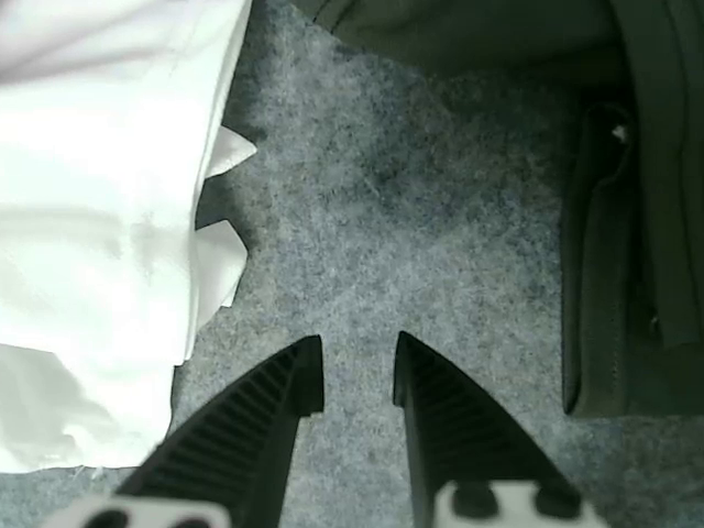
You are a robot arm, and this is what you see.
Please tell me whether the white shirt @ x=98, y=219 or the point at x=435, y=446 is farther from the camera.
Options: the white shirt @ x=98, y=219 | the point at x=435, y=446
the white shirt @ x=98, y=219
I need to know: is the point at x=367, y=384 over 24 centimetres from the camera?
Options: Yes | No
No
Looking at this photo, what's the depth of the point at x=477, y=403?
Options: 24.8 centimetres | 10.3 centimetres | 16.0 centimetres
10.3 centimetres
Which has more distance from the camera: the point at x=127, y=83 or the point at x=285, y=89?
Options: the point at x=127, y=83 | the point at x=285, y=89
the point at x=285, y=89
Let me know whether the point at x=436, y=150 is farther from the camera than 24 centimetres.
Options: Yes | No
No
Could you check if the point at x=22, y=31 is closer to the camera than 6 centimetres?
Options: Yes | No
No
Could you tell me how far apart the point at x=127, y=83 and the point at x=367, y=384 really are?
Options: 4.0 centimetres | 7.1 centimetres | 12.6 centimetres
12.6 centimetres
